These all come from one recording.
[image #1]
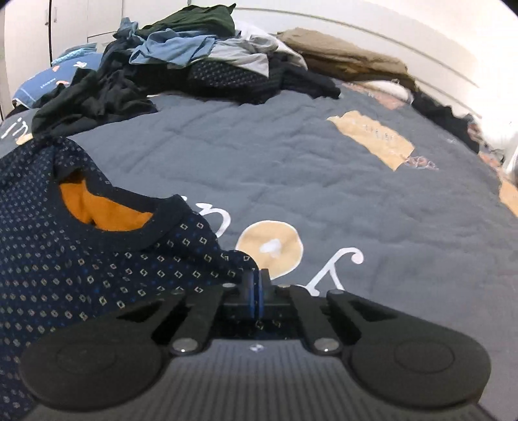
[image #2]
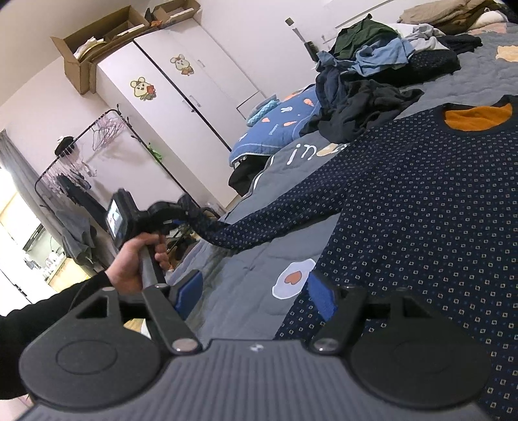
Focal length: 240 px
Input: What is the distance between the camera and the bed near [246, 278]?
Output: 40.5 cm
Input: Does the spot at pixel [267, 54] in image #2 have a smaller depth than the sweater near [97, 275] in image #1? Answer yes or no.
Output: No
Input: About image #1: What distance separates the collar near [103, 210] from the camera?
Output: 18.8 cm
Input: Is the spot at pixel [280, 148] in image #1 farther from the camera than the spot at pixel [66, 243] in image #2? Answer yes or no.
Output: No
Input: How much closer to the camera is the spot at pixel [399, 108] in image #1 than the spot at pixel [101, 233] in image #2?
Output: 107.8 cm
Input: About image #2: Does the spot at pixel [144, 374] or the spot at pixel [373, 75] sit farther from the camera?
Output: The spot at pixel [373, 75]
